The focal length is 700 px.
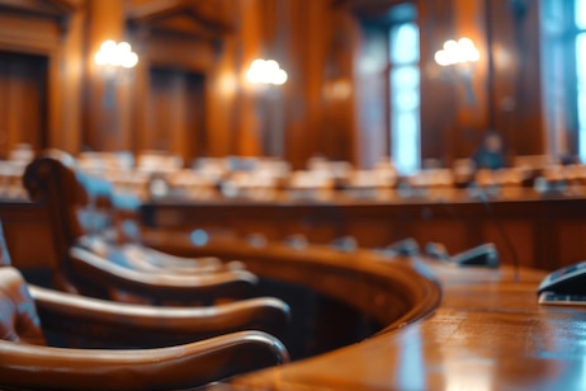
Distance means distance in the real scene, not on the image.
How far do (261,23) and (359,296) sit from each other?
8062mm

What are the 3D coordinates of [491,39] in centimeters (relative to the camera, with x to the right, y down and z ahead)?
(245, -192, 866)

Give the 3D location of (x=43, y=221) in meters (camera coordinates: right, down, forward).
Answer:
(-1.44, 0.15, 3.99)

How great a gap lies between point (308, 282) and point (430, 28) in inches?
284

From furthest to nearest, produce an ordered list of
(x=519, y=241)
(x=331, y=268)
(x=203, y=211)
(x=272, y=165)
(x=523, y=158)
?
(x=272, y=165)
(x=523, y=158)
(x=203, y=211)
(x=519, y=241)
(x=331, y=268)

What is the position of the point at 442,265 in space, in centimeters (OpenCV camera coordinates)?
(51, 24, 241)

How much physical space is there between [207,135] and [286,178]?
54.0 inches

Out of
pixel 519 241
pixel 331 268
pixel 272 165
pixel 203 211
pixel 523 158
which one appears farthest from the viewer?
pixel 272 165

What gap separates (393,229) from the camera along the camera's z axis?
4530mm

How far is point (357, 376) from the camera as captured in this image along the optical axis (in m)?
0.63

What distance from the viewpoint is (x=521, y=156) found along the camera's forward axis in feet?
27.7

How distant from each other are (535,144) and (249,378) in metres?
8.31

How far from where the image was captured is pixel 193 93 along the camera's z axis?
9.98 metres

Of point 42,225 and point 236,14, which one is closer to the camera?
point 42,225

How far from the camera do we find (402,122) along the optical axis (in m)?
10.2

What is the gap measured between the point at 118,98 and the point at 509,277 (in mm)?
7529

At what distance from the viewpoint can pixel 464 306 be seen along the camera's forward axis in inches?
50.0

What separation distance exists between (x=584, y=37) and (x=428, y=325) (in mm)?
8587

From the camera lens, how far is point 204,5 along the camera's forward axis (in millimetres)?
9683

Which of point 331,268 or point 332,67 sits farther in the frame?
point 332,67

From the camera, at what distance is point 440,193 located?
7.43m

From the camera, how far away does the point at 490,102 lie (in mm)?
8616

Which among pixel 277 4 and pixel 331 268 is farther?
pixel 277 4
